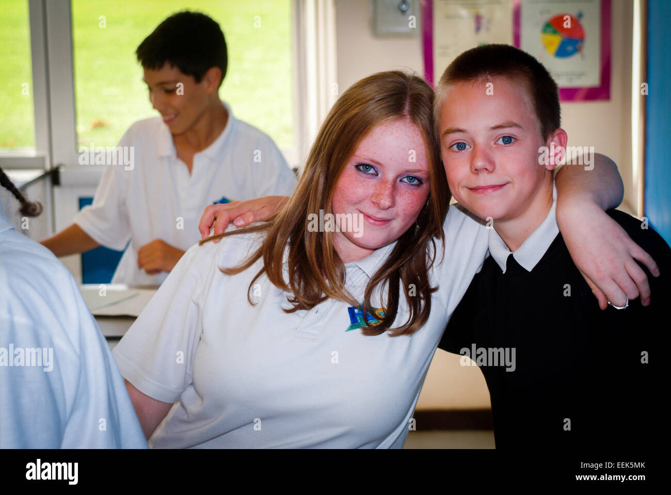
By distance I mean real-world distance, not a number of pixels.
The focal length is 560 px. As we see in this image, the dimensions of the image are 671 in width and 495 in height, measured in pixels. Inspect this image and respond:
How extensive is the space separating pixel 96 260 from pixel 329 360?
1.44 m

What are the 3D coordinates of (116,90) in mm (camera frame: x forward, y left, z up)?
(1995, 773, 557)

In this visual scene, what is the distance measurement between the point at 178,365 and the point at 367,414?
0.94 ft

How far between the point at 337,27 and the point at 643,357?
1403mm

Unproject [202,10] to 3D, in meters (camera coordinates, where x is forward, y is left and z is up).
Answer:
(2.03, 0.48, 0.85)

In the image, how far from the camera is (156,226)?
1.67 metres

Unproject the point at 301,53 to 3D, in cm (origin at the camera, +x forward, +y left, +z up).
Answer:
(215, 13, 74)

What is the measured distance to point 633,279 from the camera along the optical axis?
701 mm

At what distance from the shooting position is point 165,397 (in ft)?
2.76

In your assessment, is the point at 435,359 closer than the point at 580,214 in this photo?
No

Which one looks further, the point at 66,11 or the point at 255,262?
the point at 66,11

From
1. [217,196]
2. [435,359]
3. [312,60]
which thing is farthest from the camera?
[312,60]

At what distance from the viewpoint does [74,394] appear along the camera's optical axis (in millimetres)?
599

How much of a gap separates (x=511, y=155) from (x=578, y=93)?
2.25 ft

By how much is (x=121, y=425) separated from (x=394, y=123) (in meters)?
0.54

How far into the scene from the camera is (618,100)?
1252 mm

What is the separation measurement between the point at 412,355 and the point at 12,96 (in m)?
1.03

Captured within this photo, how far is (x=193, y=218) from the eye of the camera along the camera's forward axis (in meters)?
1.64

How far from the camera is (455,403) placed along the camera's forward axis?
3.76 ft

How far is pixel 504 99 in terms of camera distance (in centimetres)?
74

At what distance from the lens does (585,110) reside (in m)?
1.31
